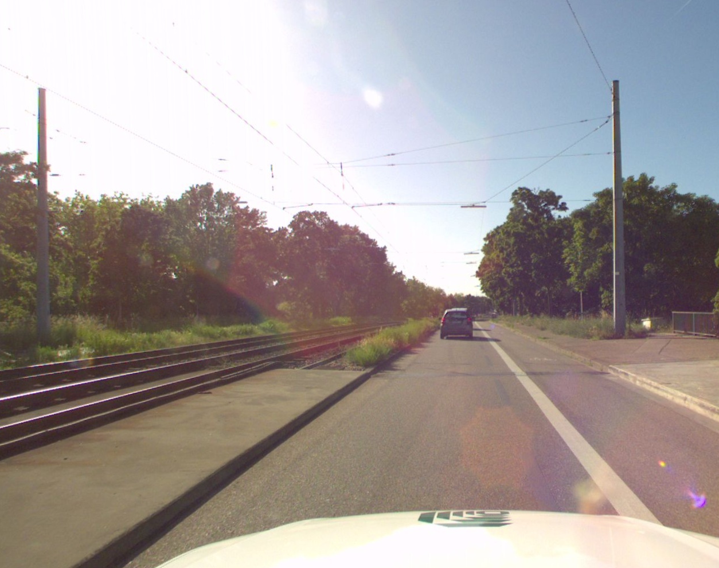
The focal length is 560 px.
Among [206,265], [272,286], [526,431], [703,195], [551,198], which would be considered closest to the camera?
[526,431]

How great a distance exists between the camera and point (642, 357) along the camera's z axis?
13.4 meters

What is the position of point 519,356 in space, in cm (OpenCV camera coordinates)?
(500, 223, 1661)

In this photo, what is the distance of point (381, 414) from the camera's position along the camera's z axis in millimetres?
7884

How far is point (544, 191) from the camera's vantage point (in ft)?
133

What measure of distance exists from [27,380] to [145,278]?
112 ft

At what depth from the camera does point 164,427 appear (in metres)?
6.85

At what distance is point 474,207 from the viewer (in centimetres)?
3409

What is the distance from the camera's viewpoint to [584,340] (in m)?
21.7

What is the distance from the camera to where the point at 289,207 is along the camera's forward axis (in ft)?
83.9

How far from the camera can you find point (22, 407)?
8471 millimetres

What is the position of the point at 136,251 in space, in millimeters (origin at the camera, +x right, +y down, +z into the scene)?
(-15827, -2242, 44461)

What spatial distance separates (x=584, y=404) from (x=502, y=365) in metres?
5.72

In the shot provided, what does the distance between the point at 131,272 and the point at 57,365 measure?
30.2 m

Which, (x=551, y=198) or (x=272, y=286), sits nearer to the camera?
(x=551, y=198)

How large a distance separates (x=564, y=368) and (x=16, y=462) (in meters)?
11.3

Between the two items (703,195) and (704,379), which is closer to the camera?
(704,379)

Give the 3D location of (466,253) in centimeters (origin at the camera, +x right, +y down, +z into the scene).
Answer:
(1164, -317, 5821)

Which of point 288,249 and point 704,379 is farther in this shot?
point 288,249

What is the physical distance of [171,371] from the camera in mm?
12155

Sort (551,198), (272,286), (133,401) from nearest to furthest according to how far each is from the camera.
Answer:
1. (133,401)
2. (551,198)
3. (272,286)

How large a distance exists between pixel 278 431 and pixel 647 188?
3370 centimetres

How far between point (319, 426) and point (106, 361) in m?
9.92
